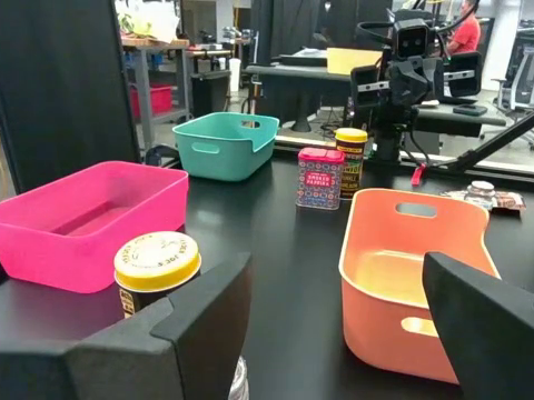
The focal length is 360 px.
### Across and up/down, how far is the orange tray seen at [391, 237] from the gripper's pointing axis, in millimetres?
89 millimeters right and 129 millimeters down

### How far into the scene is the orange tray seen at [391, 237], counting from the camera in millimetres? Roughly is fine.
429 millimeters

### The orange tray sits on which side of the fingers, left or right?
right

